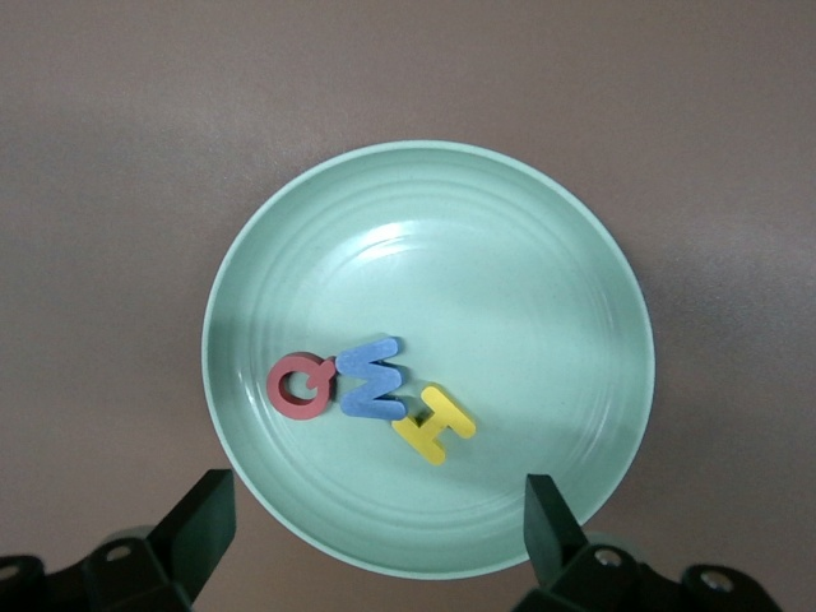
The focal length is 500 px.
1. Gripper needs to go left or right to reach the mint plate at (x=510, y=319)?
Right.
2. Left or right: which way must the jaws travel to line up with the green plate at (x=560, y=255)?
Right.
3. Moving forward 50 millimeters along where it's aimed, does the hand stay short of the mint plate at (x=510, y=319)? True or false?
True.
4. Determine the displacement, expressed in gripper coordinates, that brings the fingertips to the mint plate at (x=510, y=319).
Right 56 millimeters, up 52 millimeters and forward 72 millimeters.
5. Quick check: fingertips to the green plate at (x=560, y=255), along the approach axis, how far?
61 millimeters.
